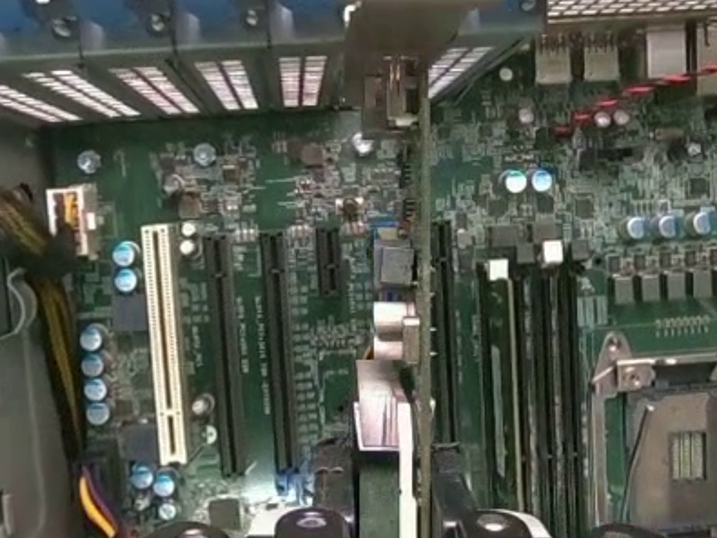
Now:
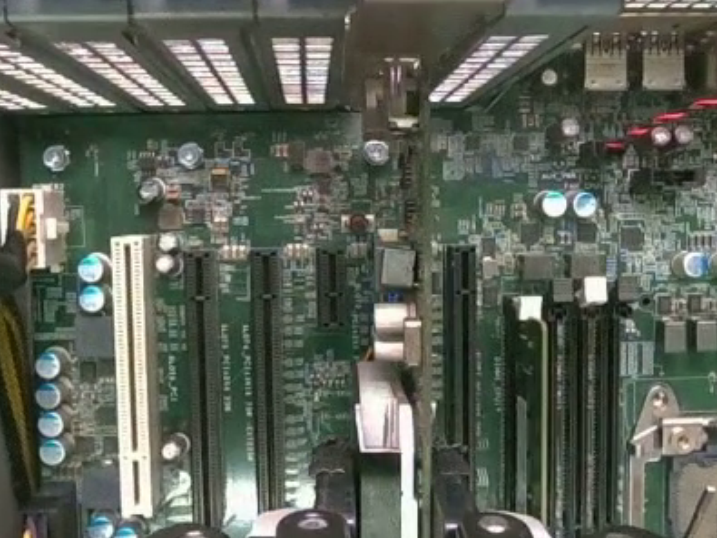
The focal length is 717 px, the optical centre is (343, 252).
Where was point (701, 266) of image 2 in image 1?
[642, 228]
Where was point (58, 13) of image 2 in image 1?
[120, 48]
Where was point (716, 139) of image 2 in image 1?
[651, 120]
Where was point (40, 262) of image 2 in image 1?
[84, 250]
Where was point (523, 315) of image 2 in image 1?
[493, 276]
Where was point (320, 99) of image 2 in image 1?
[313, 101]
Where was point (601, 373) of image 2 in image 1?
[563, 324]
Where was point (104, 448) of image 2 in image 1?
[141, 408]
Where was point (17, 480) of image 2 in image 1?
[67, 440]
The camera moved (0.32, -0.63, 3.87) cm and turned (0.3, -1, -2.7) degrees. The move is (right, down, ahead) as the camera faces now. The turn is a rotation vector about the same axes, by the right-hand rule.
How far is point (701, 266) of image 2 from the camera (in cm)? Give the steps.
Same point in image 1: (642, 228)
Lens distortion: small
Corrected for the turn = (642, 228) rotated by (-0.3, 1, 2.7) degrees = (657, 246)
Shift in x = 657 - 701 = -44 px
Pixels from centre = 657 - 343 = 314 px
Depth = (focal length * move right - pixels from centre * move ahead) / shift = (717 * 0.32 - 314 * 3.87) / (-44) = (229.44 - 1215.18) / (-44) = -985.74 / (-44) = 22.4 cm
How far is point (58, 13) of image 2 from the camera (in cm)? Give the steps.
Same point in image 1: (120, 48)
Lens distortion: small
Corrected for the turn = (120, 48) rotated by (-0.3, 1, 2.7) degrees = (144, 43)
Shift in x = 144 - 58 = 86 px
Pixels from centre = 144 - 343 = -199 px
Depth = (focal length * move right - pixels from centre * move ahead) / shift = (717 * 0.32 - (-199) * 3.87) / 86 = (229.44 - (-770.13)) / 86 = 999.57 / 86 = 11.6 cm
